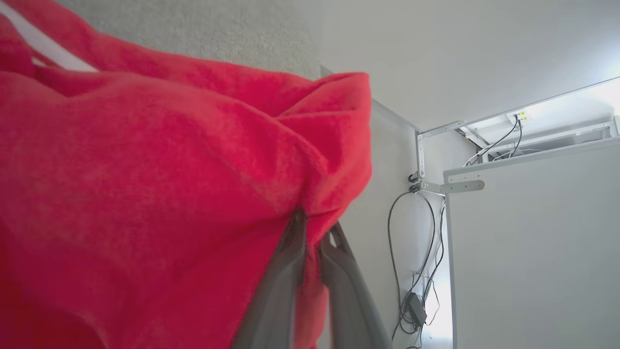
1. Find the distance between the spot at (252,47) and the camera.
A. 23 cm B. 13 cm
A. 23 cm
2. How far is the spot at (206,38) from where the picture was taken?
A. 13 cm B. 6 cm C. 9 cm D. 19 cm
D. 19 cm
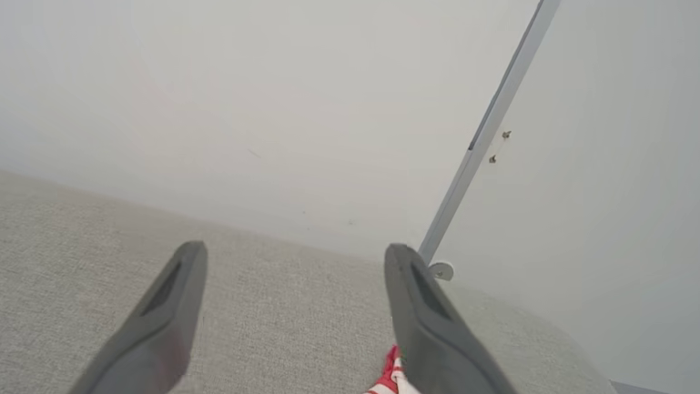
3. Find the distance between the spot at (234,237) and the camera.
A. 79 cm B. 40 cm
B. 40 cm
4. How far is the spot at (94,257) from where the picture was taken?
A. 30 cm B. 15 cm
A. 30 cm
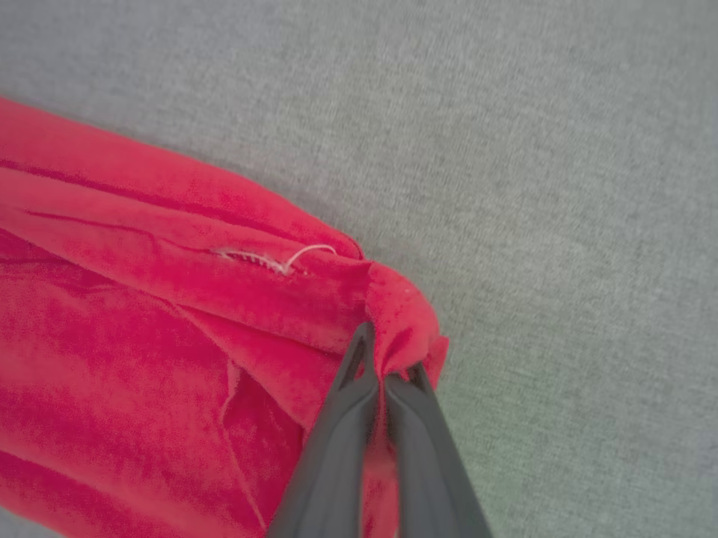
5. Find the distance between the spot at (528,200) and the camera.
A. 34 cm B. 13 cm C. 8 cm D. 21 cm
B. 13 cm
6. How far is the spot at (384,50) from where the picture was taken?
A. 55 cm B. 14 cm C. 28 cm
B. 14 cm
